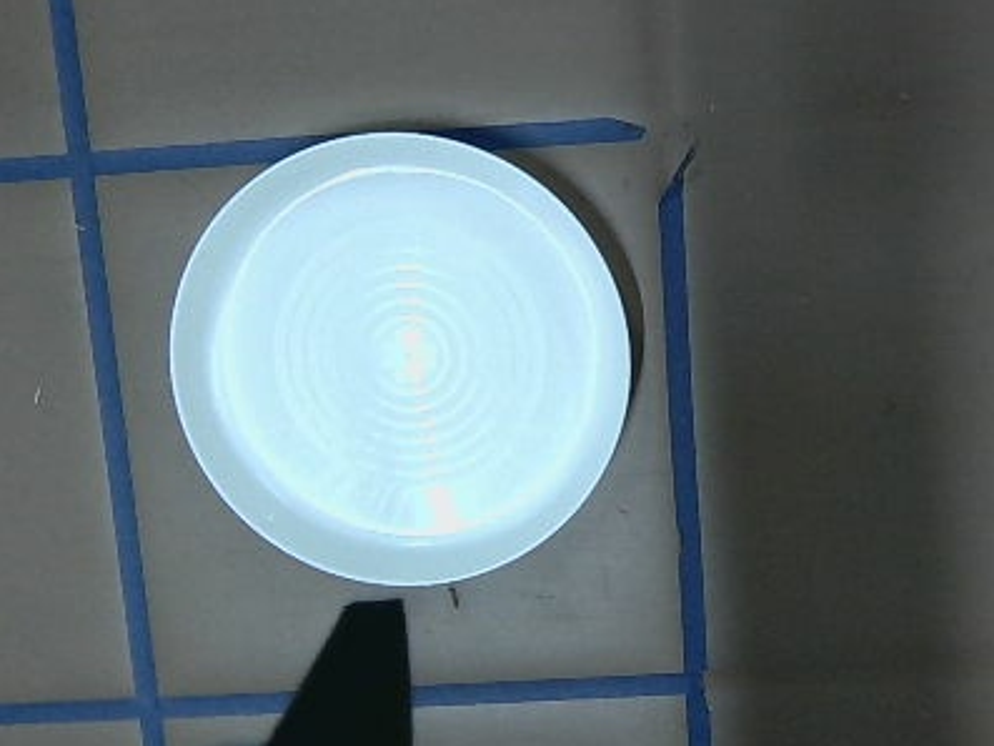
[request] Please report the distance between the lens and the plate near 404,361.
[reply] About 47.5cm.
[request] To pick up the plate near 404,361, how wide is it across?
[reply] It measures about 18.7cm.
